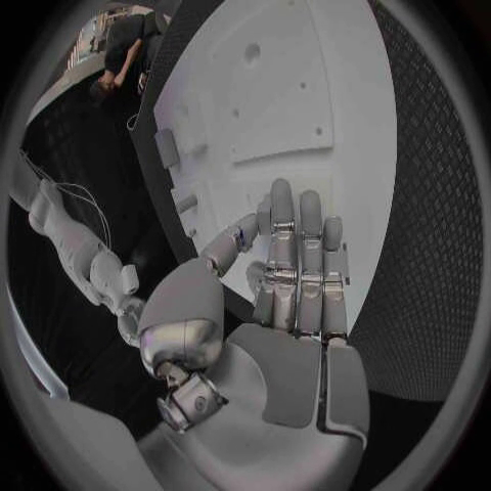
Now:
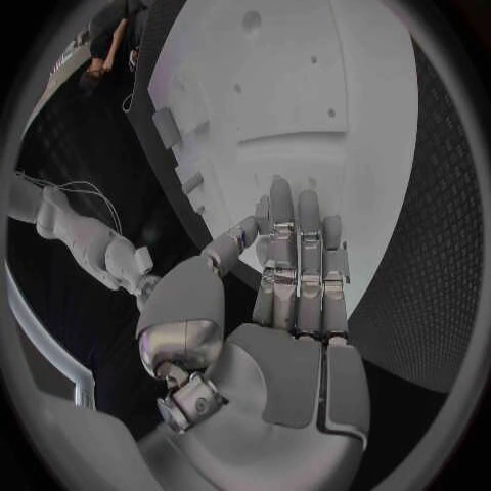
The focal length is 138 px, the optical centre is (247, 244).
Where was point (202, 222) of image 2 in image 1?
[192, 246]
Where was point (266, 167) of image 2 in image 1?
[258, 186]
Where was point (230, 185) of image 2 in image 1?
[223, 207]
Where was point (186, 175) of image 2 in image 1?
[181, 196]
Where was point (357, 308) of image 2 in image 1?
[353, 329]
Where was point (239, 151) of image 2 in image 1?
[234, 173]
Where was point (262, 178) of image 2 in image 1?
[254, 198]
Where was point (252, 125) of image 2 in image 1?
[247, 146]
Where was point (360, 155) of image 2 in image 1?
[346, 168]
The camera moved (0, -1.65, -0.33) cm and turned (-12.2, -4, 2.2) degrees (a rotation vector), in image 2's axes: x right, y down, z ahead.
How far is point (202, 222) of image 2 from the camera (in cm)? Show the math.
Same point in image 1: (192, 246)
Lens distortion: small
Without the rotation = (192, 246) rotated by (12.2, 4, -2.2) degrees = (202, 219)
Shift in y = 219 - 222 = -3 px, too small to triangulate
Depth by eye ~ 41.2 cm
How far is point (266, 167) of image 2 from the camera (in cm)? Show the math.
Same point in image 1: (258, 186)
Lens distortion: too large to triangulate
Depth by eye ~ 13.0 cm
